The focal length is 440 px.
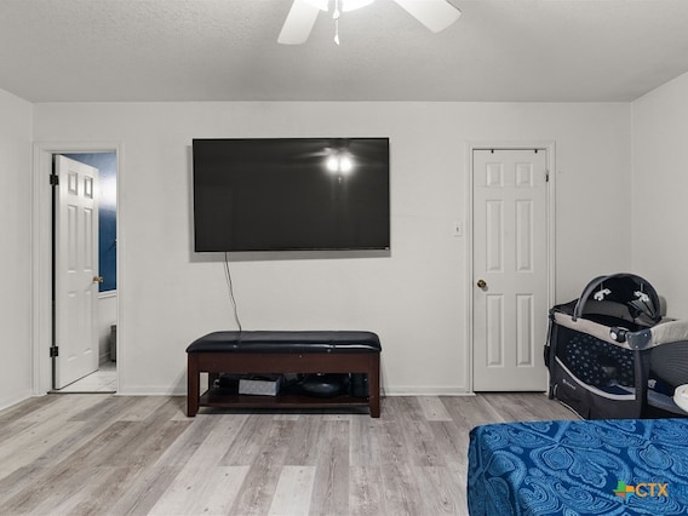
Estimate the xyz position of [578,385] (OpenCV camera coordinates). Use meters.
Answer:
(1.66, 0.91, 3.20)

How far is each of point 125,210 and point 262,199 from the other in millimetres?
1181

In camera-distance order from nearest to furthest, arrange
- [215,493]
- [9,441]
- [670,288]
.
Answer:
[215,493] → [9,441] → [670,288]

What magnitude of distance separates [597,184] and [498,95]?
3.77 ft

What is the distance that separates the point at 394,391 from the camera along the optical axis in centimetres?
372

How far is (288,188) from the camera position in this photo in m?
3.56

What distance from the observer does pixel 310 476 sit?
233 cm

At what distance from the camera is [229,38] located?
2600 mm

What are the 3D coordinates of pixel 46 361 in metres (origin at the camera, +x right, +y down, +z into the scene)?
(-2.55, 0.89, 3.70)

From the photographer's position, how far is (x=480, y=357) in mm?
3796

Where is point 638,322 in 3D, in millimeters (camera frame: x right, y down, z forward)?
(1960, 432, 3006)

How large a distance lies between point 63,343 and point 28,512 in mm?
2195

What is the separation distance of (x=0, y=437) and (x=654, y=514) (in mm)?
3460

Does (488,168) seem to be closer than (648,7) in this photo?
No

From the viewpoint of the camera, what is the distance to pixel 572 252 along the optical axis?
379 cm

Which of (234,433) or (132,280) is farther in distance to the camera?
(132,280)

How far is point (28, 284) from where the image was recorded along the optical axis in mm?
3595

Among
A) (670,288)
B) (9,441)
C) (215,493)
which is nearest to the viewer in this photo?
(215,493)

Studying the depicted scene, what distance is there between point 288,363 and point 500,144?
250cm

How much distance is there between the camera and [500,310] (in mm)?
3803

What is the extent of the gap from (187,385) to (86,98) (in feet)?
8.15

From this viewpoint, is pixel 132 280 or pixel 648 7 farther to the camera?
pixel 132 280

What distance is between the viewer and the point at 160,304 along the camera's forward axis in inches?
145
